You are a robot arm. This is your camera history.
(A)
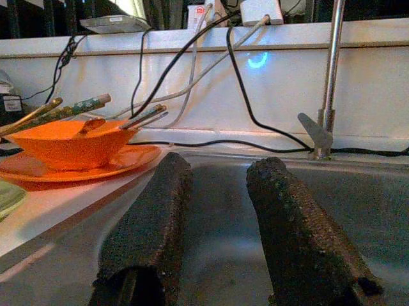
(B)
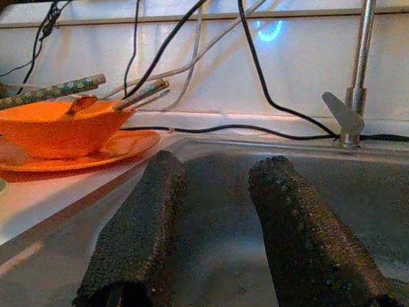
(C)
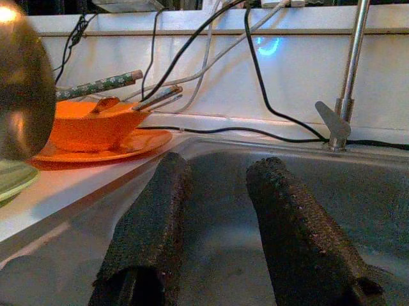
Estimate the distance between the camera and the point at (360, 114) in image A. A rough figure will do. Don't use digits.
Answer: Forty-seven centimetres.
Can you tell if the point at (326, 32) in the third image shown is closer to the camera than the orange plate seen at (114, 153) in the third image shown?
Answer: No.
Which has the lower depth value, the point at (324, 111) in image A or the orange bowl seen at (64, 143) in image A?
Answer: The orange bowl seen at (64, 143) in image A.
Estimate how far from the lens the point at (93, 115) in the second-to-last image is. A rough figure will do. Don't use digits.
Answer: Thirty-one centimetres.
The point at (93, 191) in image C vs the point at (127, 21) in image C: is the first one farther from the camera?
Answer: No.
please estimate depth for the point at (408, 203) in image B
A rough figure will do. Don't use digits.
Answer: Forty centimetres.
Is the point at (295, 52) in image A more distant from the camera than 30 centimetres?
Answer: Yes.
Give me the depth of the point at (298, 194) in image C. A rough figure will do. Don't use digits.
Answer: Seven centimetres.
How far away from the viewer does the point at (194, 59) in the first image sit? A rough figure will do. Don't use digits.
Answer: Forty-nine centimetres.
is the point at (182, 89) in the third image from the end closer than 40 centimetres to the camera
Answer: No.
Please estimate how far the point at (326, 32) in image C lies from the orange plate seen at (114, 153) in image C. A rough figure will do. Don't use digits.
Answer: Forty centimetres.
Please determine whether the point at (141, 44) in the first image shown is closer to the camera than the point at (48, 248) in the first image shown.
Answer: No.
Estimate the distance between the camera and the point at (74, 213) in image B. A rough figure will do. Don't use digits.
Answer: Twenty-two centimetres.
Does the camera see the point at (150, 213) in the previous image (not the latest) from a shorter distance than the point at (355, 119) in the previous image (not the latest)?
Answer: Yes.
